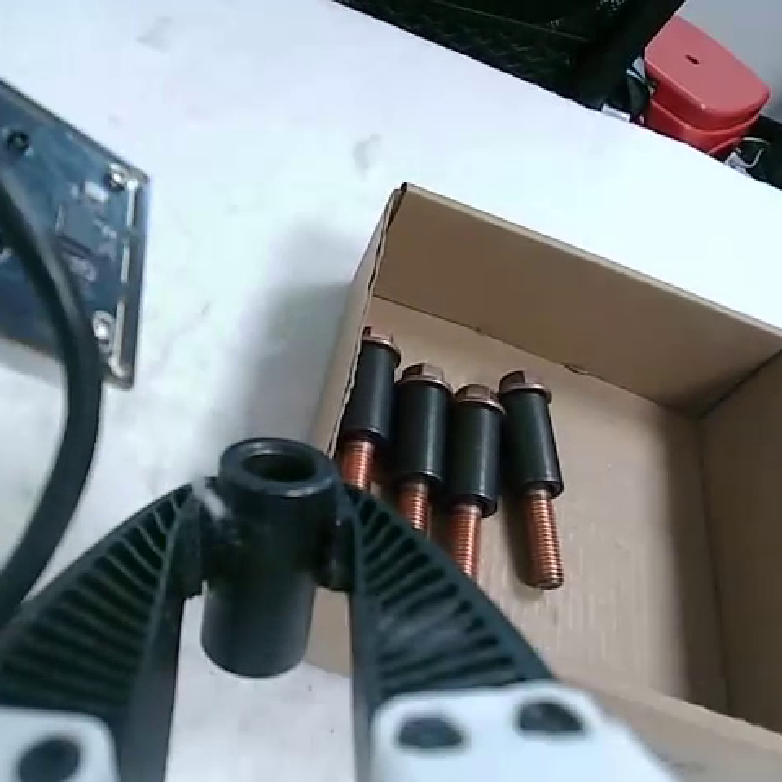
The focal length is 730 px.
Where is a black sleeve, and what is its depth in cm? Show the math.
Position in the image: (266, 577)
Endpoints: (273, 675), (278, 439)
Apparent size = √((278 - 273)² + (675 - 439)²) = 236 px
Real size ≈ 4.3 cm
Distance = focal length × real size / apparent size = 730 × 4.3 / 236 = 13.3 cm
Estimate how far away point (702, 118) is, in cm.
100.6
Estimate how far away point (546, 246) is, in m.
0.247
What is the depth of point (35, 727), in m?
0.074
